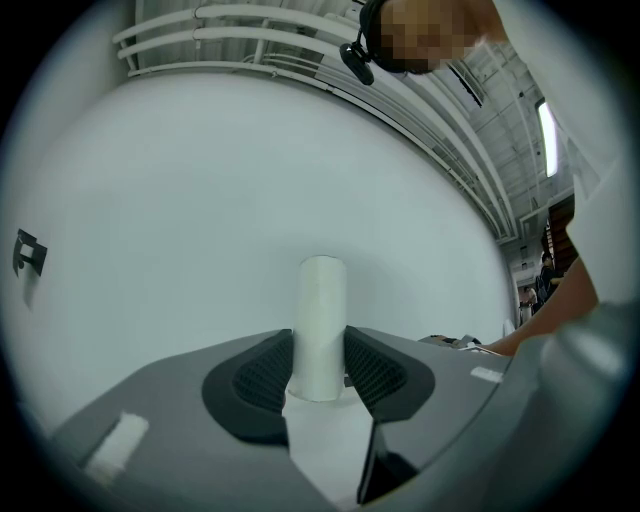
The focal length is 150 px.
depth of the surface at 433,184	91.1 centimeters
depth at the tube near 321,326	10.5 centimeters
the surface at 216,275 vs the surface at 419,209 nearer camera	the surface at 216,275
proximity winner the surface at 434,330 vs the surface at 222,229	the surface at 222,229
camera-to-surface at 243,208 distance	33.2 centimeters
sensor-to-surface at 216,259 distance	27.8 centimeters
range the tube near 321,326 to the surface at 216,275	27.1 centimeters
